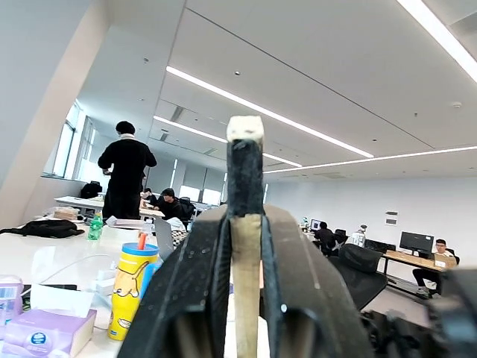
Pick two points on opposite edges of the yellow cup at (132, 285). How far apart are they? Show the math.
Real size ≈ 19.9 cm
Edges: (120, 340), (140, 250)
Size in pixels = √((140 - 120)² + (340 - 250)²) = 92 px
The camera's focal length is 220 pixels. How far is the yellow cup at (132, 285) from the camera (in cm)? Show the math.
Depth = focal length · real size / size in pixels = 220 · 19.9 / 92 = 47.6 cm
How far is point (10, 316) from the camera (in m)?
0.42
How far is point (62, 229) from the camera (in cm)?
118.6
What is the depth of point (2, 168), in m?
1.62
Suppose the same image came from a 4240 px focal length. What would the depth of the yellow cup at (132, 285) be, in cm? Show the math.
Depth = focal length · real size / size in pixels = 4240 · 19.9 / 92 = 917.1 cm
